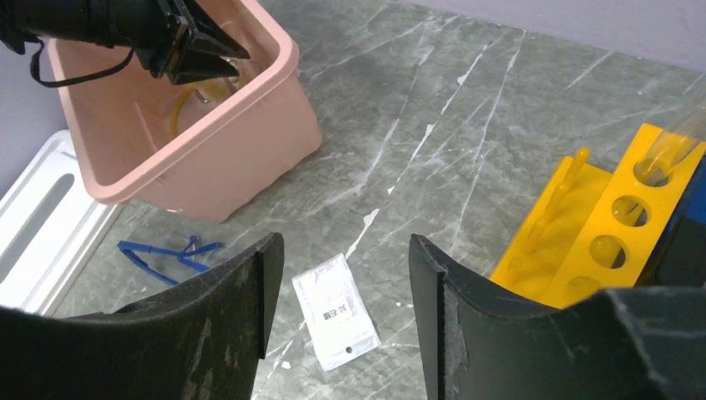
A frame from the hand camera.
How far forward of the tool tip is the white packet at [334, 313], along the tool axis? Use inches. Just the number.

2.2

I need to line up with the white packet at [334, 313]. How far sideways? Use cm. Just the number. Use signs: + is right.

-1.9

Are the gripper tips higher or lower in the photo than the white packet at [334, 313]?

higher

